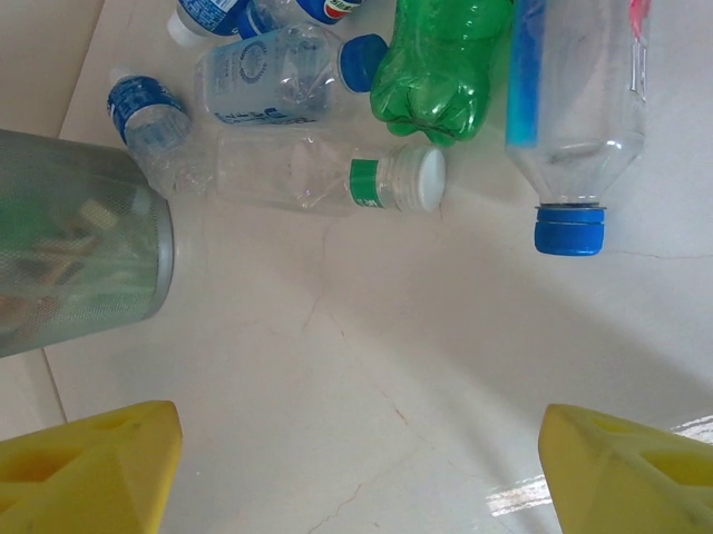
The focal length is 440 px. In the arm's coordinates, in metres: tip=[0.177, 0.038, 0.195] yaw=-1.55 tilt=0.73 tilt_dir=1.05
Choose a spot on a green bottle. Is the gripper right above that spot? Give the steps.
Green bottle: at (431, 86)
Going straight down, the gripper lands at: (565, 297)
Gap right in the picture ≈ -0.052 m
Gap up in the picture ≈ 0.106 m
Picture right, in the arm's axes = (cos(yaw), sin(yaw)) = (cos(-1.55), sin(-1.55)) = (0.021, -1.000)
Picture up, in the arm's axes = (-sin(yaw), cos(yaw)) = (1.000, 0.021)
Move = gap right × picture right + gap up × picture up = -0.052 × (0.021, -1.000) + 0.106 × (1.000, 0.021) = (0.105, 0.054) m
New position = tip + move = (0.177, 0.038) + (0.105, 0.054) = (0.282, 0.092) m
Distance to move = √(0.105² + 0.054²) = 0.118 m
Lined up (within 0.02 m)? 0.118 ≥ 0.02, so no
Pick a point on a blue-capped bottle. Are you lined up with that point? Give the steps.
Blue-capped bottle: at (577, 67)
Going straight down, the gripper lands at: (565, 297)
Gap right in the picture ≈ 0.010 m
Gap up in the picture ≈ 0.106 m
Picture right, in the arm's axes = (cos(yaw), sin(yaw)) = (cos(-1.55), sin(-1.55)) = (0.021, -1.000)
Picture up, in the arm's axes = (-sin(yaw), cos(yaw)) = (1.000, 0.021)
Move = gap right × picture right + gap up × picture up = 0.010 × (0.021, -1.000) + 0.106 × (1.000, 0.021) = (0.106, -0.008) m
New position = tip + move = (0.177, 0.038) + (0.106, -0.008) = (0.283, 0.030) m
Distance to move = √(0.106² + (-0.008)²) = 0.106 m
Lined up (within 0.02 m)? 0.106 ≥ 0.02, so no
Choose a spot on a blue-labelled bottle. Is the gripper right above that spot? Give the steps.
Blue-labelled bottle: at (196, 21)
Going straight down, the gripper lands at: (565, 297)
Gap right in the picture ≈ -0.267 m
Gap up in the picture ≈ 0.195 m
Picture right, in the arm's axes = (cos(yaw), sin(yaw)) = (cos(-1.55), sin(-1.55)) = (0.021, -1.000)
Picture up, in the arm's axes = (-sin(yaw), cos(yaw)) = (1.000, 0.021)
Move = gap right × picture right + gap up × picture up = -0.267 × (0.021, -1.000) + 0.195 × (1.000, 0.021) = (0.189, 0.271) m
New position = tip + move = (0.177, 0.038) + (0.189, 0.271) = (0.366, 0.309) m
Distance to move = √(0.189² + 0.271²) = 0.330 m
Lined up (within 0.02 m)? 0.330 ≥ 0.02, so no
